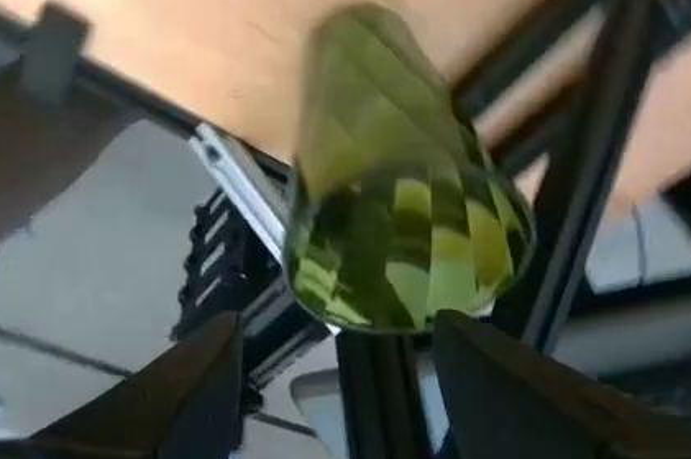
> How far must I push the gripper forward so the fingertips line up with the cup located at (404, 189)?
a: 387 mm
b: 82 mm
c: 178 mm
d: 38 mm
b: 82 mm
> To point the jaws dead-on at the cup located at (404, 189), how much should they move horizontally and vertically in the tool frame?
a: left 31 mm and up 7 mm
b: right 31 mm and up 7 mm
b: right 31 mm and up 7 mm
